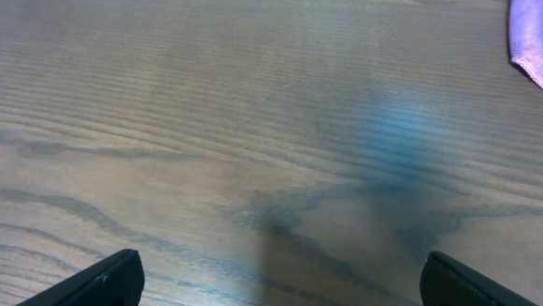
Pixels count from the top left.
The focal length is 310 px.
**Question:** How far off is the point at (135, 36) from whoever took this picture (millimetres)? Roughly is fine.
**Answer:** approx. 287 mm

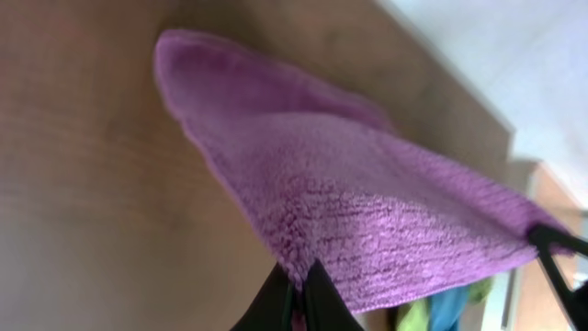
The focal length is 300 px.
**Question:** How far off is the point at (254, 59) from whoever took this picture (millimetres)? Roughly is fine.
**Answer:** approx. 301 mm

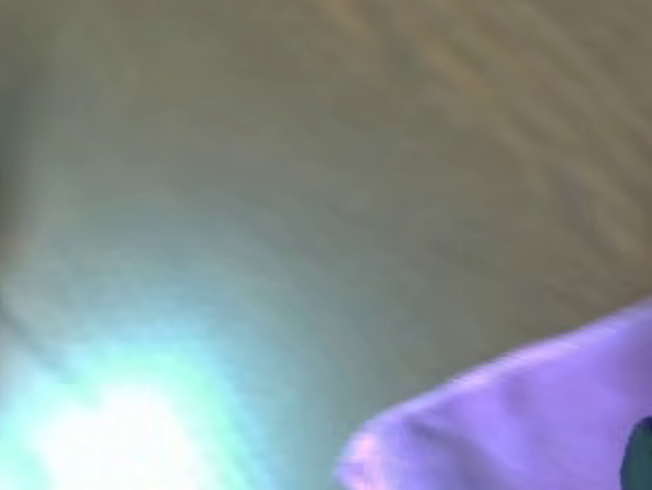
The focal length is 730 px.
**Question:** How far off is the point at (206, 403) from whoever took this picture (millimetres)? Roughly is fine.
**Answer:** approx. 280 mm

